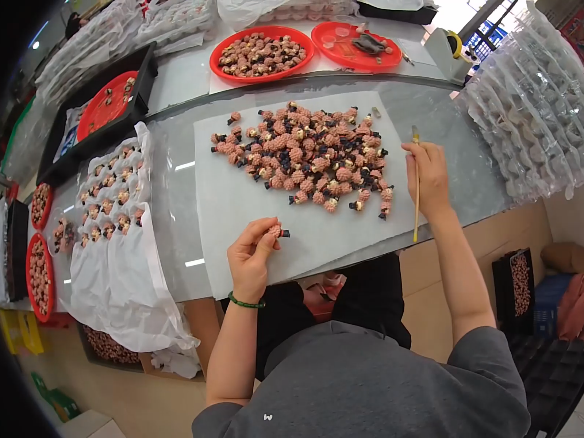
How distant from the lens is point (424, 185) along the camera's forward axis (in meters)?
0.28

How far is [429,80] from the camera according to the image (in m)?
0.47

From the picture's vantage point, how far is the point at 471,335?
0.666 ft

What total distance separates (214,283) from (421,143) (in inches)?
15.26

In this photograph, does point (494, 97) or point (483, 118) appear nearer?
point (494, 97)

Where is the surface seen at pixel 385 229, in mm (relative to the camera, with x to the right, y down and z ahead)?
(155, 17, 351)

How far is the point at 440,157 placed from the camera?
0.892ft

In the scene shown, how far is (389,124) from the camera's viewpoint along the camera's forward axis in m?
0.41

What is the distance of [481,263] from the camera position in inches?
44.84

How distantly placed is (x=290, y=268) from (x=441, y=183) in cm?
26.4

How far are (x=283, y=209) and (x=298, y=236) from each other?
0.05m

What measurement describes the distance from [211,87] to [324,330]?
58.3 cm

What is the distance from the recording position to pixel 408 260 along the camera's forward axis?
1113mm

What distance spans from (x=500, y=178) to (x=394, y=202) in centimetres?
35.1

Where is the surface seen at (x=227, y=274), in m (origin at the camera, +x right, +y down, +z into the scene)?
(-0.102, 0.085, 0.332)

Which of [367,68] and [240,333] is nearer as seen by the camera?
[240,333]

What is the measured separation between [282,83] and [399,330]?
2.092 feet

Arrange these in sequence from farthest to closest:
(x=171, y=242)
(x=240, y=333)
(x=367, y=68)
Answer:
1. (x=367, y=68)
2. (x=171, y=242)
3. (x=240, y=333)

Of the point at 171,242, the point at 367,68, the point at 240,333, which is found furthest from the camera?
the point at 367,68

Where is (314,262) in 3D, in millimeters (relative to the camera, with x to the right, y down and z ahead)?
(34, 68, 347)

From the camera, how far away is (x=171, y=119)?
1.377 feet

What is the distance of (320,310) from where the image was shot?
1.993 ft
